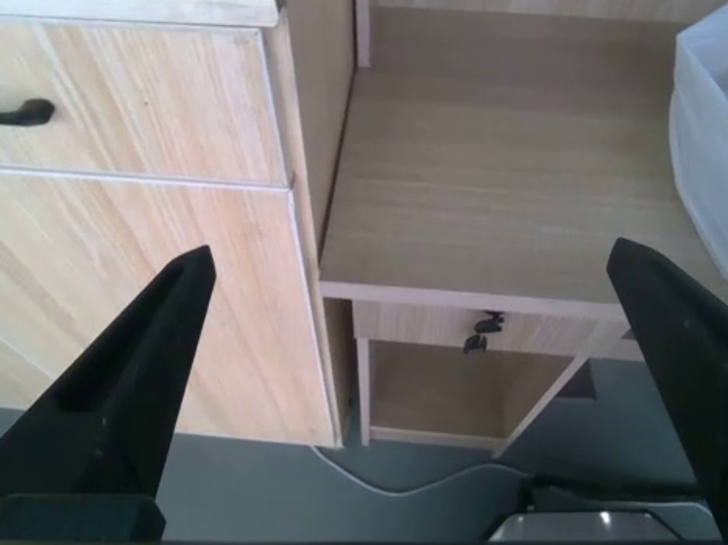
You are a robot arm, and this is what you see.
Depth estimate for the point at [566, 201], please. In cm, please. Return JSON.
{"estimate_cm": 53}

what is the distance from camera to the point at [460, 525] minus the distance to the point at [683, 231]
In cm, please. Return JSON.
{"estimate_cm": 47}

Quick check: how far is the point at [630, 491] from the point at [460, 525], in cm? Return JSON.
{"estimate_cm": 35}

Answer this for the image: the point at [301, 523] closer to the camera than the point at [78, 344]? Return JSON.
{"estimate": false}

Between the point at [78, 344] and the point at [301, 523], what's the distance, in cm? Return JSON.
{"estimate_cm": 56}

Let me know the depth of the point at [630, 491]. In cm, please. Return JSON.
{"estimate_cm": 103}

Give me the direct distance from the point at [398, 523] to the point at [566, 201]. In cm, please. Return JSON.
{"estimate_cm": 73}

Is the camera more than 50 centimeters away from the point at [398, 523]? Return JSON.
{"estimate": true}

